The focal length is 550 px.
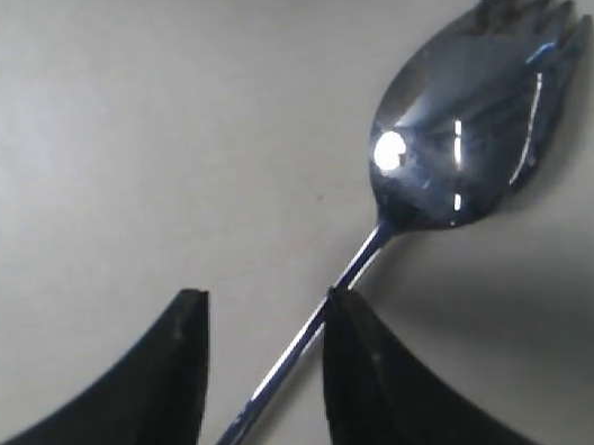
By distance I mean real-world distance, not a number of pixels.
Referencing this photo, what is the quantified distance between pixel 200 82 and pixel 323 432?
4.18 inches

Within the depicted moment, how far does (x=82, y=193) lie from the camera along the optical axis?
0.167m

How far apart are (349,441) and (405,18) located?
0.101 m

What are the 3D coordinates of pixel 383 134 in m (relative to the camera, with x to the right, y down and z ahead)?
(0.022, -0.023, 0.143)

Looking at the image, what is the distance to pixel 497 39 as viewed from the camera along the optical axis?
136 millimetres

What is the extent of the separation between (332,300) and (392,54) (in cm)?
7.0

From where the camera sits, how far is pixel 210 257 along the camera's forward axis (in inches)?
6.48

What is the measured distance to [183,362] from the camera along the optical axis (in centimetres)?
8.9

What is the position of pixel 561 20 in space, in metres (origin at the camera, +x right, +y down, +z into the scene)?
(0.064, -0.049, 0.135)

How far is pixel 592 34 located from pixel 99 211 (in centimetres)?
14.2

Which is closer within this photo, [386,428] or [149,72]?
[386,428]

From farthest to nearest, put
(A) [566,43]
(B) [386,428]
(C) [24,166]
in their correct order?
1. (C) [24,166]
2. (A) [566,43]
3. (B) [386,428]

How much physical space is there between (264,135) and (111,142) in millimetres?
47

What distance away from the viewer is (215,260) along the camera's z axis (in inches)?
6.47

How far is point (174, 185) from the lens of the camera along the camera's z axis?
161mm

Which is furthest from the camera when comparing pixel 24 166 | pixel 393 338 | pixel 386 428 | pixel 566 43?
pixel 24 166

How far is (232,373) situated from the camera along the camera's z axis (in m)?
0.171

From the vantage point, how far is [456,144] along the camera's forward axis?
0.138 m

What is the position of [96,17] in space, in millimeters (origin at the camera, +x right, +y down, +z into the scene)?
(-58, -59, 154)

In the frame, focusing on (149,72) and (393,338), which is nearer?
(393,338)

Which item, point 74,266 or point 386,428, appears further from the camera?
point 74,266

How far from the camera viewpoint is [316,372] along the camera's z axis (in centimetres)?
16.1

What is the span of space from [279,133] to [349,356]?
75mm
